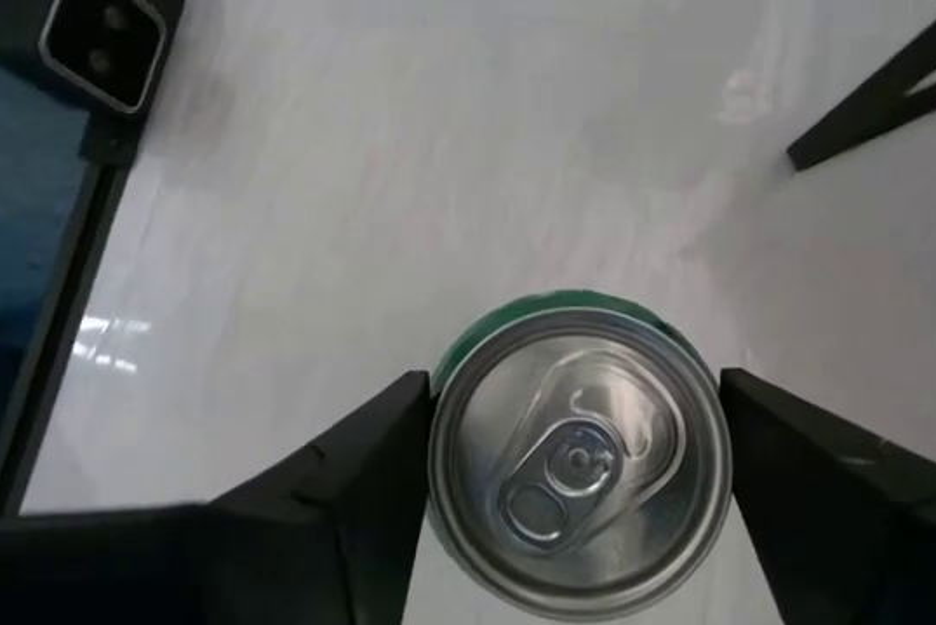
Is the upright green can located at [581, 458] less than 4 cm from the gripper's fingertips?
Yes.
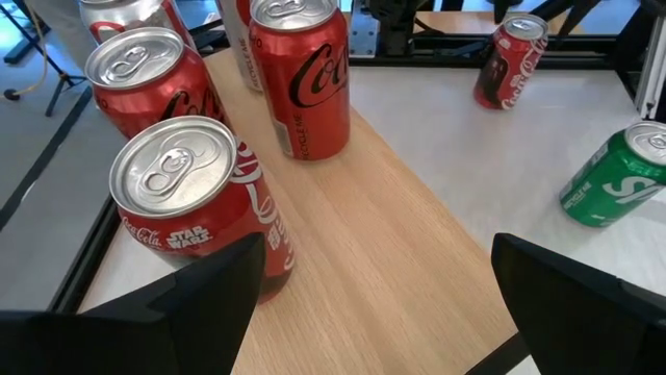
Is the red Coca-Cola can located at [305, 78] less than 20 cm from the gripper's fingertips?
Yes.
